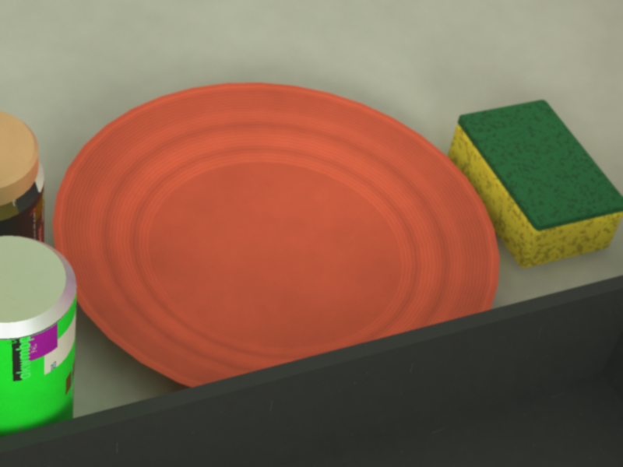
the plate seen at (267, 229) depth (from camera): 72.5cm
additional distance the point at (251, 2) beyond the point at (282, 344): 20.7cm
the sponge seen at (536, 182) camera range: 73.4cm
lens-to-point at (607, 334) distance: 66.1cm
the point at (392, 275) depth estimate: 71.5cm
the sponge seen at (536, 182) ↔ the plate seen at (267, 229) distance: 15.3cm
